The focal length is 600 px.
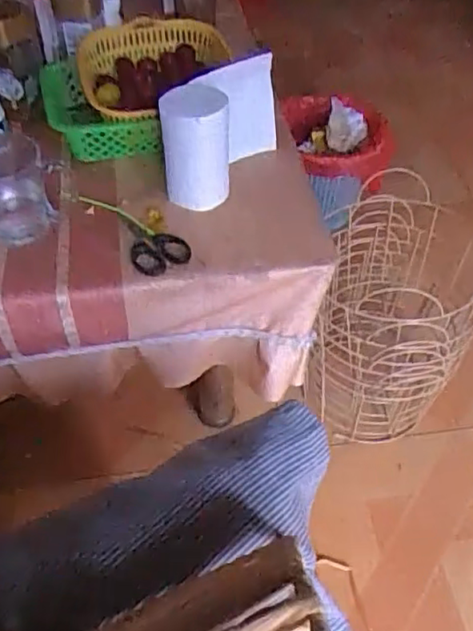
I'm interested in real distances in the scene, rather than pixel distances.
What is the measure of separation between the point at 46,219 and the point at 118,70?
0.32 meters

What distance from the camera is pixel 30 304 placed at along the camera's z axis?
2.087 feet

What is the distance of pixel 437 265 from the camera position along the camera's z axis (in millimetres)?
963

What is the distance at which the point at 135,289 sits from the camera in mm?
647

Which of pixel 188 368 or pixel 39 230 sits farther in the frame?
pixel 188 368

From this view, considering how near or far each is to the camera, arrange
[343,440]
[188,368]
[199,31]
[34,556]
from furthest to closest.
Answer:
[343,440], [199,31], [188,368], [34,556]

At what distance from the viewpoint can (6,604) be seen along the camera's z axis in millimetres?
390

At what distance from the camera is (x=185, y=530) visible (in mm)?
419

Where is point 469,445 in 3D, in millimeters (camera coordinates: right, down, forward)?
(393, 219, 1005)

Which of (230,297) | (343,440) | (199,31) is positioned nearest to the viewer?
(230,297)

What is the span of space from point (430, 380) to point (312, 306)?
27.7cm

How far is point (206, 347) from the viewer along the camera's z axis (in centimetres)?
73.2

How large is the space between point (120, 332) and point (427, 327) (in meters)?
0.38

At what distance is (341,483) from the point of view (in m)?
0.95

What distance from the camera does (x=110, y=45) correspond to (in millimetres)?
830

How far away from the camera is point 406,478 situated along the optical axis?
966mm

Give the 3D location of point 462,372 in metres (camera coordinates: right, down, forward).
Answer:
(0.414, 0.105, 1.089)

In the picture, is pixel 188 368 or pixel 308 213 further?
pixel 308 213

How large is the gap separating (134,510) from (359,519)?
565 mm

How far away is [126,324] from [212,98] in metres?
0.27

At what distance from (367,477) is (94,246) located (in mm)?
571

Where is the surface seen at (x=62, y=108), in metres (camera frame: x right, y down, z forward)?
(-0.258, -0.308, 0.901)

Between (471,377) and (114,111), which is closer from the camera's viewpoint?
(114,111)
